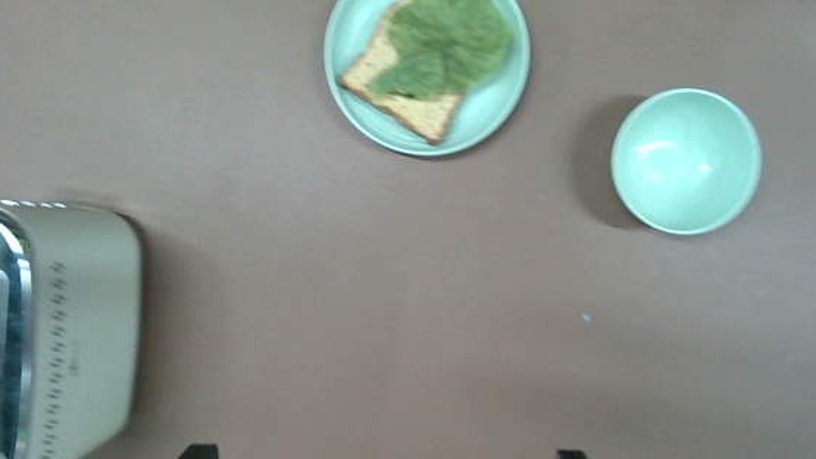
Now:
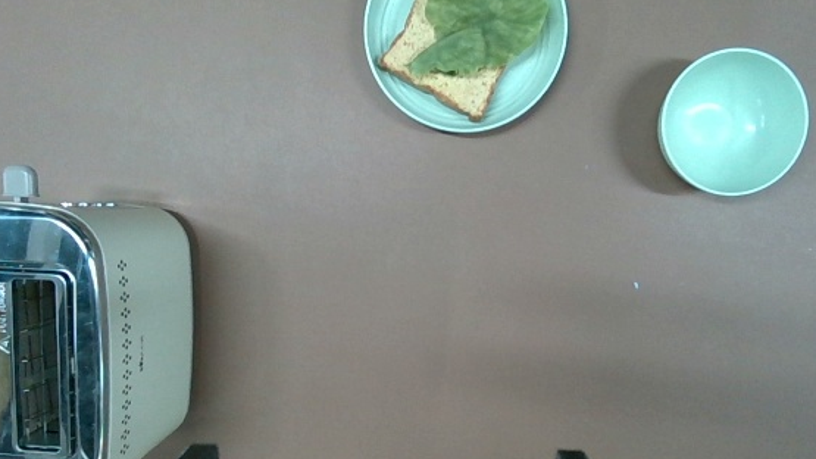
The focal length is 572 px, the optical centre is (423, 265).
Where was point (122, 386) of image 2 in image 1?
[48, 389]
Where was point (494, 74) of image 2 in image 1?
[453, 99]
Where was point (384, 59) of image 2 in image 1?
[344, 77]
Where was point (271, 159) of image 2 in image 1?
[228, 170]
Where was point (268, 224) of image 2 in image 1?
[221, 234]
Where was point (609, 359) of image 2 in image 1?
[555, 391]
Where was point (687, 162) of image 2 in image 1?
[640, 199]
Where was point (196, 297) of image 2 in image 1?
[144, 304]
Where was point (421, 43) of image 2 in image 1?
[382, 64]
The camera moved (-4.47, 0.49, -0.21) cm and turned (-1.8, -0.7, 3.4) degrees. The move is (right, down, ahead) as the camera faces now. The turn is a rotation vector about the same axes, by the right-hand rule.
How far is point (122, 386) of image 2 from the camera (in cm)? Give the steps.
Match in image 1: (48, 389)
Lens distortion: small
Corrected for the turn = (48, 389) rotated by (1.8, 0.7, -3.4) degrees = (68, 391)
Parallax in x = 68 - 122 = -54 px
Pixels from centre = 68 - 423 = -355 px
Depth = (focal length * move right - pixels from centre * move ahead) / parallax = (572 * (-4.47) - (-355) * (-0.21)) / (-54) = (-2556.84 - 74.55) / (-54) = -2631.39 / (-54) = 48.7 cm
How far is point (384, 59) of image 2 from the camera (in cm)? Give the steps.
Match in image 1: (344, 77)
Lens distortion: small
Corrected for the turn = (344, 77) rotated by (1.8, 0.7, -3.4) degrees = (339, 62)
Parallax in x = 339 - 384 = -45 px
Pixels from centre = 339 - 423 = -84 px
Depth = (focal length * move right - pixels from centre * move ahead) / parallax = (572 * (-4.47) - (-84) * (-0.21)) / (-45) = (-2556.84 - 17.64) / (-45) = -2574.48 / (-45) = 57.2 cm
